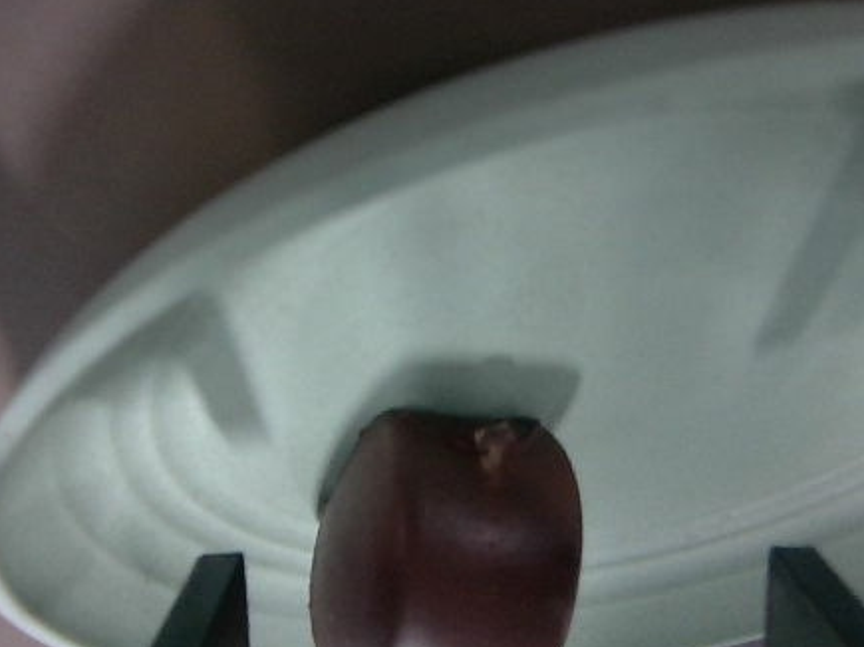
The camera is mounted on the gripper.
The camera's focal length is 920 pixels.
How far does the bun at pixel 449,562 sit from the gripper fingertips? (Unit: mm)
29 millimetres
